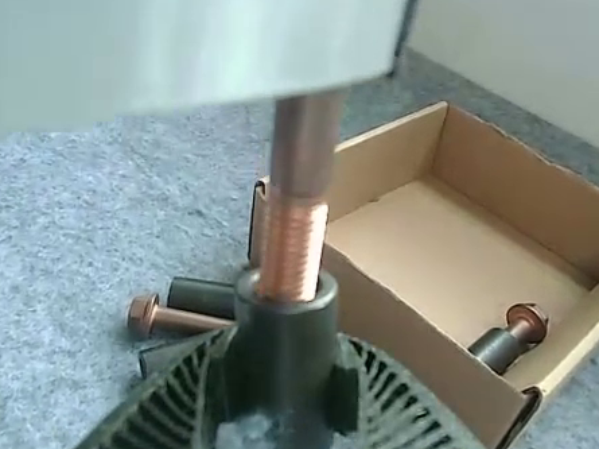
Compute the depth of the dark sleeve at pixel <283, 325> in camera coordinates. Its depth is about 10.3cm.
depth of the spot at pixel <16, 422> Somewhere near 23.2cm.
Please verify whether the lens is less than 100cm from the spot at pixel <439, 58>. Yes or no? Yes.
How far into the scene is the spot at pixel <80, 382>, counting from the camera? Around 24.9cm.
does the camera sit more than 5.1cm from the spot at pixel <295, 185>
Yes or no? Yes.
